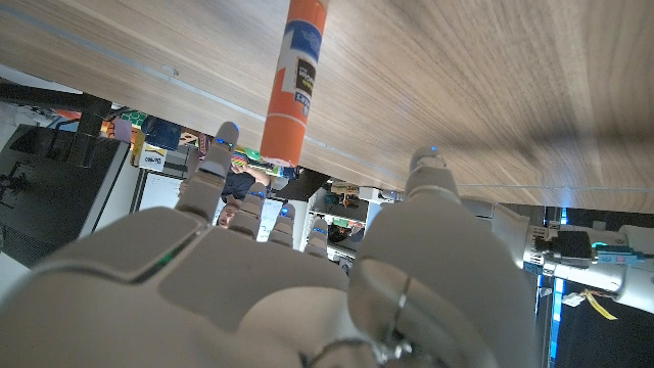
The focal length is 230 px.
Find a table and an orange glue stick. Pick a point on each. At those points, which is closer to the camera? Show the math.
Table: pixel (491, 92), depth: about 20.7 cm
Orange glue stick: pixel (293, 79), depth: about 14.6 cm
Depths: 14.6 < 20.7
Closer to the camera: orange glue stick
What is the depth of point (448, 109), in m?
0.249
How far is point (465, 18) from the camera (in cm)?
14.4
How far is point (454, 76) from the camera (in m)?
0.196
